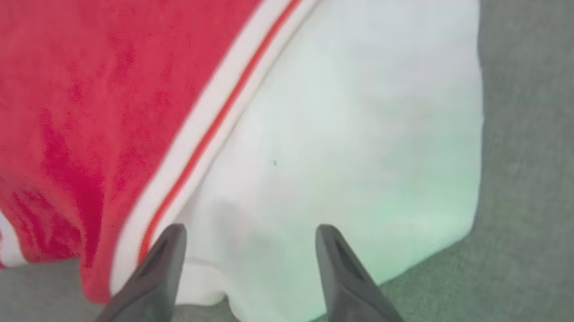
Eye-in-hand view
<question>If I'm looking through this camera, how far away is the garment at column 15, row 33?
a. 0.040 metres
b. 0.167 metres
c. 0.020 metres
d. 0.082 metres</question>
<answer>b</answer>
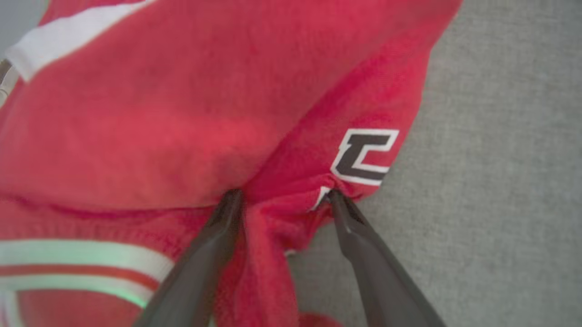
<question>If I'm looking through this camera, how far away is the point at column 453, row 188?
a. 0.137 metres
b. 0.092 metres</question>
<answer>b</answer>
